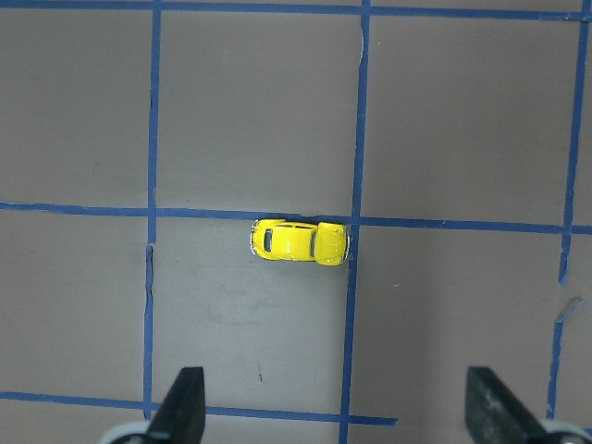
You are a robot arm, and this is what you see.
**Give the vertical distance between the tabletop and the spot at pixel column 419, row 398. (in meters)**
~0.000m

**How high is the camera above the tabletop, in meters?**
~0.502m

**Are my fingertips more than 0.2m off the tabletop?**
yes

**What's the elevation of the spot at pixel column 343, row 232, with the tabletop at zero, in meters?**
~0.016m

